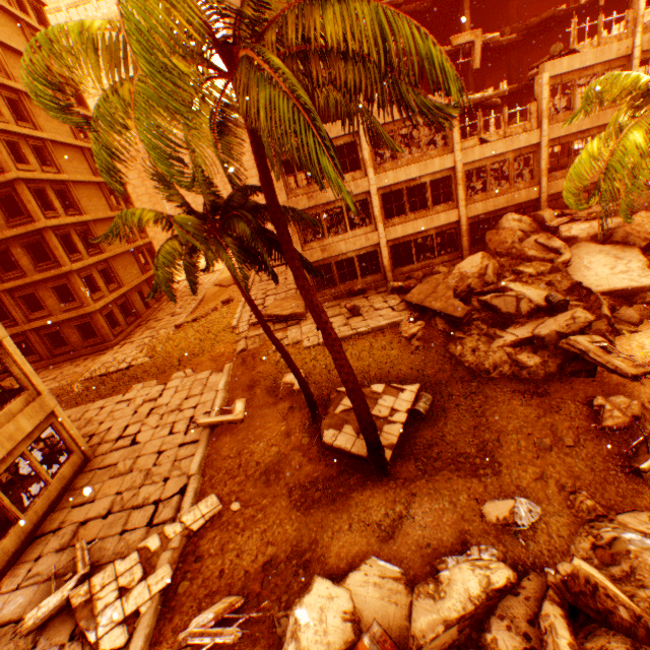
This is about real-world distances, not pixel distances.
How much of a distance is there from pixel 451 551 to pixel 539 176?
20807 millimetres

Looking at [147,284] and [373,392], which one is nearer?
[373,392]

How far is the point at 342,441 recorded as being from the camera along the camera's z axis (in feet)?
31.8

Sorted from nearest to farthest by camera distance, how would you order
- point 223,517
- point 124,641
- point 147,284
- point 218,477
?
point 124,641, point 223,517, point 218,477, point 147,284

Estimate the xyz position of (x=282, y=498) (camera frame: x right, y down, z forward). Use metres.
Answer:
(-1.18, 4.84, 9.09)

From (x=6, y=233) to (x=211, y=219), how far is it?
2324 centimetres

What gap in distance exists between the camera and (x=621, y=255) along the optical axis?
1448cm

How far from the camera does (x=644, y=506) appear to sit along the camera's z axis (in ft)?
21.7

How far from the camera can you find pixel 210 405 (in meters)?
14.6

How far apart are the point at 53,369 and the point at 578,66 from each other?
38.6m

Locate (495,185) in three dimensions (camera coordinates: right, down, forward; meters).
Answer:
(12.76, -10.47, 24.38)

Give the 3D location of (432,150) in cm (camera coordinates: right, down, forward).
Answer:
(597, -970, 1809)

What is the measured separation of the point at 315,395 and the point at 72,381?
17.3 meters

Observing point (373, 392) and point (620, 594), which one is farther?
point (373, 392)

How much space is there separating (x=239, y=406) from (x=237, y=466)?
322 cm

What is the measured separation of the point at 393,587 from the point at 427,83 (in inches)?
1360

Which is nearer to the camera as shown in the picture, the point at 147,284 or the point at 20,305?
the point at 20,305

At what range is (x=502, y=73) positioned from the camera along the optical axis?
33094mm

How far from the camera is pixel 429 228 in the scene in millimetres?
19531

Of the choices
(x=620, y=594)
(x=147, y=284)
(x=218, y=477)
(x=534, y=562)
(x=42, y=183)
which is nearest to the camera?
(x=620, y=594)

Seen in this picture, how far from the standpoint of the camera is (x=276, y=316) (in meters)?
19.7

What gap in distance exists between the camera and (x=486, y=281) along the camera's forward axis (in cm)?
1593

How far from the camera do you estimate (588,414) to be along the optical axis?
8.86 m
